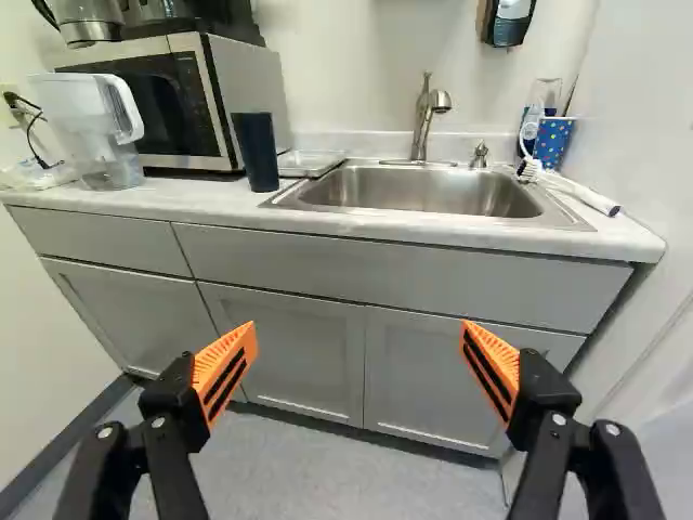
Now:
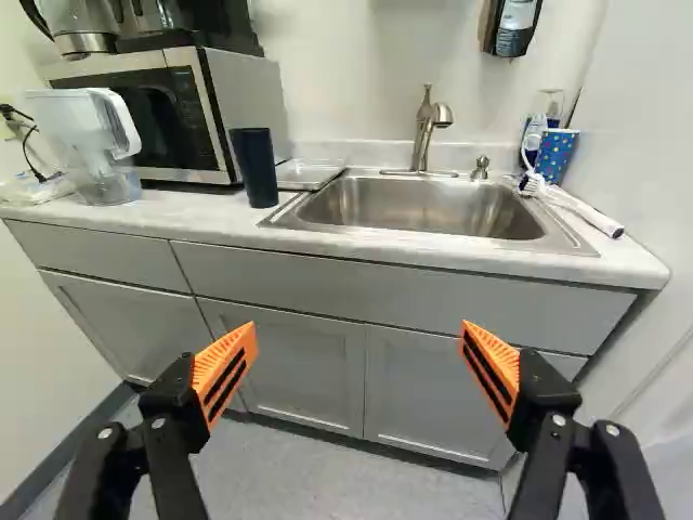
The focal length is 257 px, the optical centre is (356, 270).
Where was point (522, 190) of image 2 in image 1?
[520, 175]
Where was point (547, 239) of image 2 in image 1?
[545, 217]
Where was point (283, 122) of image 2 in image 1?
[284, 113]
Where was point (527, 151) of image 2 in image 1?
[525, 140]
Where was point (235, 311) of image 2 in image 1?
[236, 294]
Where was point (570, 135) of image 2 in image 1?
[566, 122]
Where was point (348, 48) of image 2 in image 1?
[348, 39]
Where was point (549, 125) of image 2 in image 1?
[546, 113]
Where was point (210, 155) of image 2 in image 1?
[212, 141]
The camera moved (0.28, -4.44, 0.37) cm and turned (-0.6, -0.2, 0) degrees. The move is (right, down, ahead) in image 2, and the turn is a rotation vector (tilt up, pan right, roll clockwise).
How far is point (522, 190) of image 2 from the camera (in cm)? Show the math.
Same point in image 1: (520, 175)
Lens distortion: small
With the camera's turn undone = (520, 175) rotated by (0.6, 0.2, 0) degrees = (522, 172)
Shift in y = 172 - 190 = -18 px
Pixels from centre = 172 - 270 = -98 px
Depth = (focal length · move down - pixels from centre · move ahead) / shift = (257 · (-4.44) - (-98) · 0.37) / (-18) = (-1141.08 - (-36.26)) / (-18) = -1104.82 / (-18) = 61.4 cm
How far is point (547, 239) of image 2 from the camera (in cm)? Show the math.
Same point in image 1: (545, 217)
Lens distortion: small
With the camera's turn undone = (545, 217) rotated by (0.6, 0.2, 0) degrees = (547, 214)
Shift in y = 214 - 239 = -25 px
Pixels from centre = 214 - 270 = -56 px
Depth = (focal length · move down - pixels from centre · move ahead) / shift = (257 · (-4.44) - (-56) · 0.37) / (-25) = (-1141.08 - (-20.72)) / (-25) = -1120.36 / (-25) = 44.8 cm
